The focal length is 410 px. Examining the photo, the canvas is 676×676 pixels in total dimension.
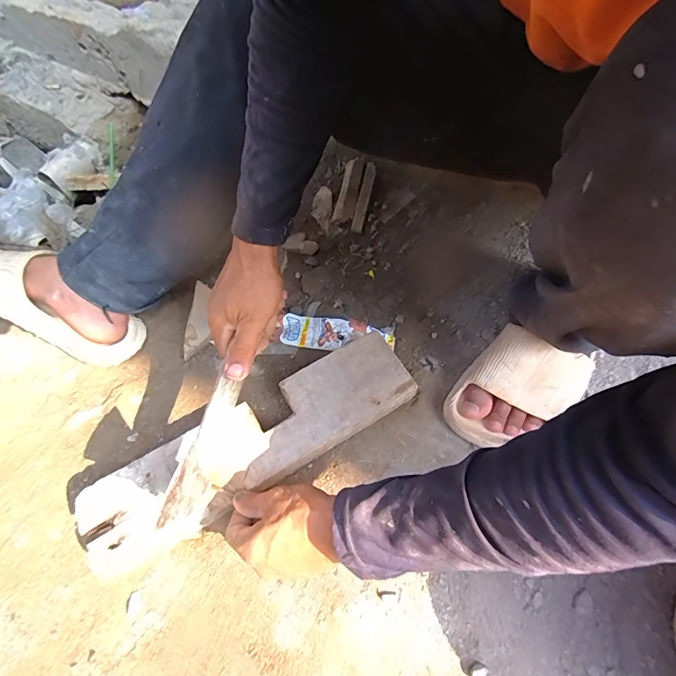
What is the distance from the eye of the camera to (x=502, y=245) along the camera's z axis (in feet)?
2.060

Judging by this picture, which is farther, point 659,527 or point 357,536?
point 357,536

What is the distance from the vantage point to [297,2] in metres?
0.317

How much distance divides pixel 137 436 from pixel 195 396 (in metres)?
0.083

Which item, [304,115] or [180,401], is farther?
[180,401]

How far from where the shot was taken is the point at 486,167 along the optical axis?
0.473 m

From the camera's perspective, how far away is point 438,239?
0.645m

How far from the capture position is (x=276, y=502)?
1.245 ft

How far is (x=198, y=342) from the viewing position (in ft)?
1.914

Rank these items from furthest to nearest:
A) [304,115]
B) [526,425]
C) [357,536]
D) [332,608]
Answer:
[526,425] > [332,608] > [304,115] > [357,536]

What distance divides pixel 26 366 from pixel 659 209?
0.713 m

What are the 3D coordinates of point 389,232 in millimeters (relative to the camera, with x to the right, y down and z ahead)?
(84, -171, 659)

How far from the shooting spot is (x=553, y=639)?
412mm

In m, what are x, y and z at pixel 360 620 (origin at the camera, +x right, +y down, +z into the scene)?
(0.023, 0.295, 0.425)

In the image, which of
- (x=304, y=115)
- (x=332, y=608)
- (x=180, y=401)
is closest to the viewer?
(x=304, y=115)

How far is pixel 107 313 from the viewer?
535 mm

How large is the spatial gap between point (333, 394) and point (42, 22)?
0.977m

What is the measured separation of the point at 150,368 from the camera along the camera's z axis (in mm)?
573

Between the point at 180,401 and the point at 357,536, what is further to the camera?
the point at 180,401

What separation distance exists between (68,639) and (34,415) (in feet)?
0.890

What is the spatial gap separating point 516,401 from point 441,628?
253 mm

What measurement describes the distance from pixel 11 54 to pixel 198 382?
99.7 centimetres

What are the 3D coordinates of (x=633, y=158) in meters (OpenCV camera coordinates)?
(0.107, -0.065, 0.146)
